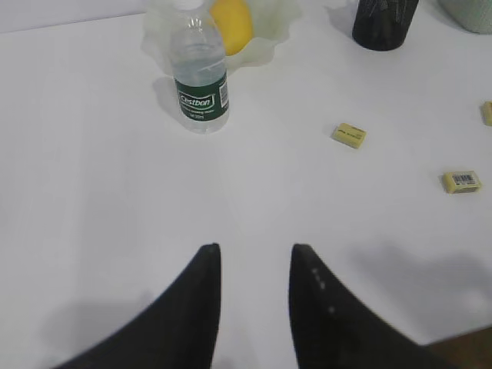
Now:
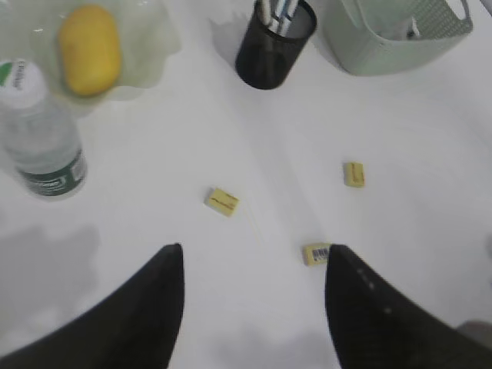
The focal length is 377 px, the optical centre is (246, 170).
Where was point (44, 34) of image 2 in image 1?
hidden
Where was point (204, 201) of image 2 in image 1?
[331, 136]
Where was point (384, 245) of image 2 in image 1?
out of view
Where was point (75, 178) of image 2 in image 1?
[222, 103]
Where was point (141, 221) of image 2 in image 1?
[272, 149]
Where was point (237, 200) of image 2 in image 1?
[363, 132]
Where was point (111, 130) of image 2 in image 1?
[245, 85]
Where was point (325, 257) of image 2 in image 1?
[470, 183]
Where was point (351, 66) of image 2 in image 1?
[472, 25]
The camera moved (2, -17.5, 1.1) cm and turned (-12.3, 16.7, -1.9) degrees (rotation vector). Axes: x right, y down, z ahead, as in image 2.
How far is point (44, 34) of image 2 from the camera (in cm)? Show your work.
Same point in image 1: hidden, so can't triangulate
Depth by eye ≈ 46.2 cm
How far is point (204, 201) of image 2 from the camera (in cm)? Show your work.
Same point in image 1: (331, 136)
Lens distortion: small
Corrected for the turn = (331, 136) rotated by (12.3, -16.7, 1.9) degrees = (223, 54)
Shift in y = 54 - 201 = -147 px
Pixels from centre = 54 - 170 = -116 px
Depth = (focal length · move down - pixels from centre · move ahead) / shift = (377 · (-17.5) - (-116) · 1.1) / (-147) = (-6597.5 - (-127.6)) / (-147) = -6469.9 / (-147) = 44.0 cm
